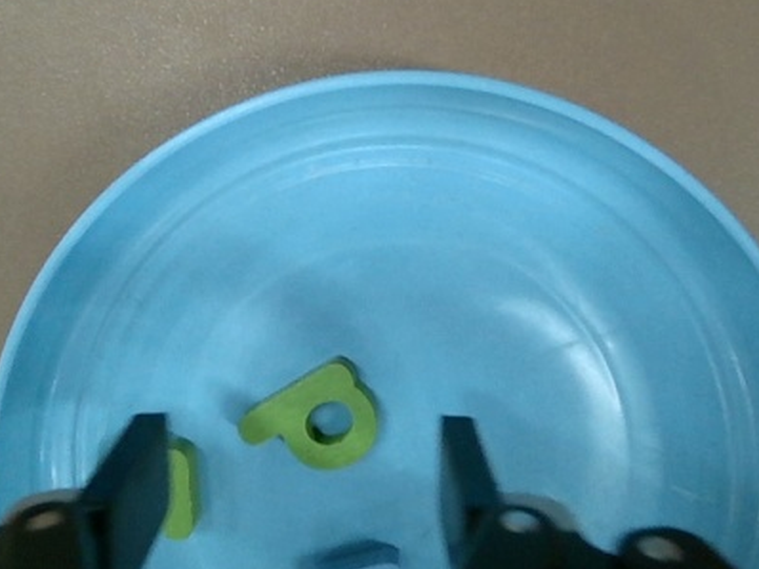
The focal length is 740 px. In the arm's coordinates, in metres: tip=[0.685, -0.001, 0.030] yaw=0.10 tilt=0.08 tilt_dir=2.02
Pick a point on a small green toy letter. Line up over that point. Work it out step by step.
Small green toy letter: pixel (323, 413)
Where the gripper would land: (309, 444)
Gap right in the image ≈ 0.004 m
Gap up in the image ≈ 0.007 m
Image right, in the arm's axes = (cos(yaw), sin(yaw)) = (cos(0.10), sin(0.10)) = (0.995, 0.100)
Image up, in the arm's axes = (-sin(yaw), cos(yaw)) = (-0.100, 0.995)
Move = gap right × image right + gap up × image up = 0.004 × (0.995, 0.100) + 0.007 × (-0.100, 0.995) = (0.003, 0.007) m
Goal = tip + move = (0.685, -0.001) + (0.003, 0.007) = (0.688, 0.006) m
Distance to move = √(0.003² + 0.007²) = 0.008 m
Lined up before moving (within 0.02 m)? 0.008 < 0.02, so yes
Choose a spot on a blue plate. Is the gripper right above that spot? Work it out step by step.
Blue plate: pixel (517, 270)
Where the gripper would land: (309, 444)
Gap right in the image ≈ 0.054 m
Gap up in the image ≈ 0.043 m
Image right, in the arm's axes = (cos(yaw), sin(yaw)) = (cos(0.10), sin(0.10)) = (0.995, 0.100)
Image up, in the arm's axes = (-sin(yaw), cos(yaw)) = (-0.100, 0.995)
Move = gap right × image right + gap up × image up = 0.054 × (0.995, 0.100) + 0.043 × (-0.100, 0.995) = (0.049, 0.048) m
Goal = tip + move = (0.685, -0.001) + (0.049, 0.048) = (0.734, 0.047) m
Distance to move = √(0.049² + 0.048²) = 0.069 m
Lined up (within 0.02 m)? 0.069 ≥ 0.02, so no
